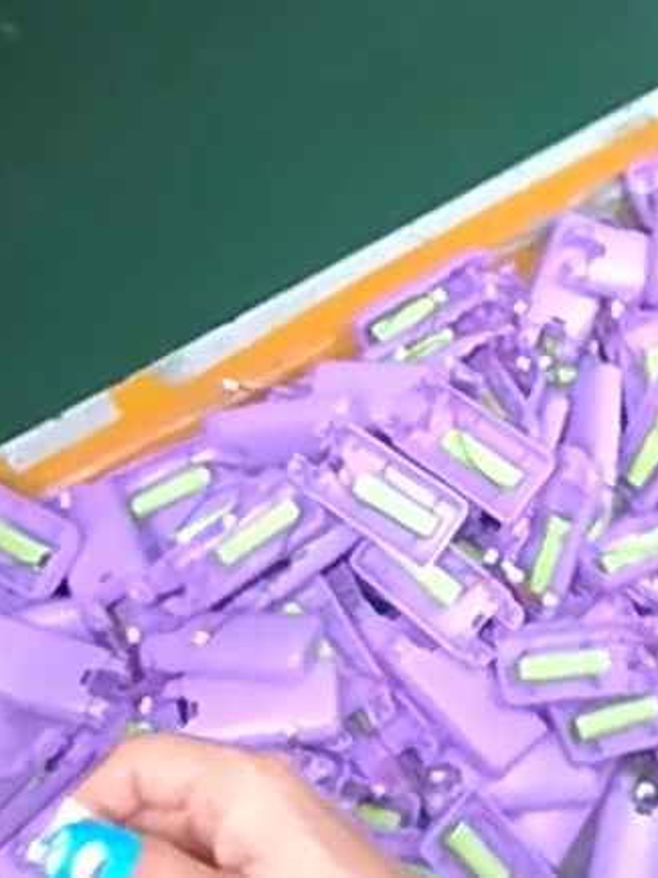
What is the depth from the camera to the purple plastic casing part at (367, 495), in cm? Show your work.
Opposite edges: (298, 456), (440, 554)
Real size parallel to the image plane: about 9.4 cm
Size in pixels = sqrt((440 - 298)^2 + (554 - 456)^2) = 173 px
Focal length: about 1300 px
Distance = focal length * real size / size in pixels = 1300 * 9.4 / 173 = 70.6 cm
